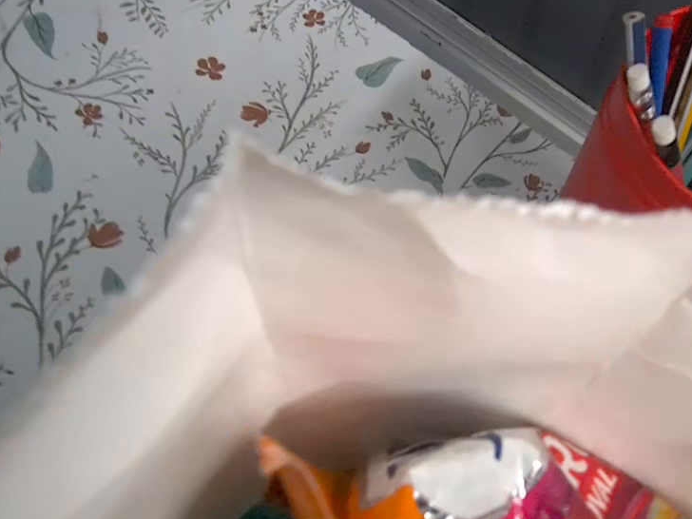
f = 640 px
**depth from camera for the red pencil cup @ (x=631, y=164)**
21.6 cm

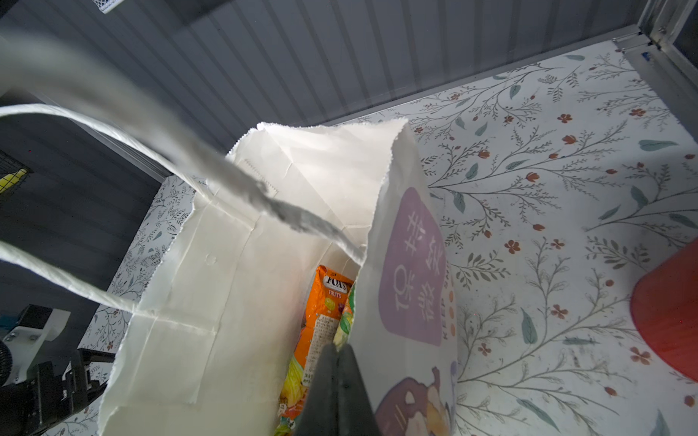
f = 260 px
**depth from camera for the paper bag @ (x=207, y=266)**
19.3 cm

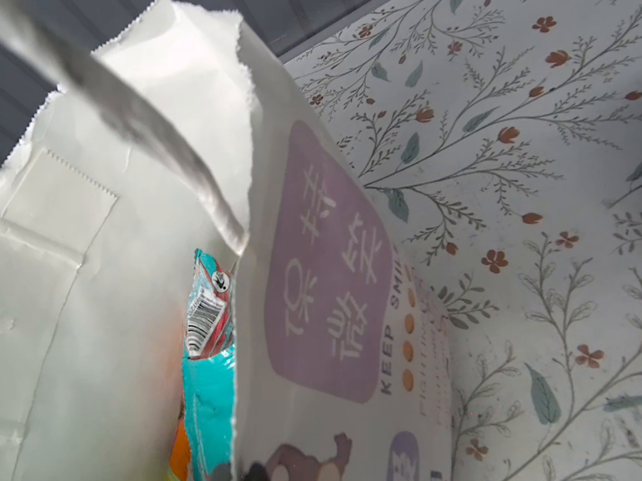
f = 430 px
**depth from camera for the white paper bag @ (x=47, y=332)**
18.3 cm

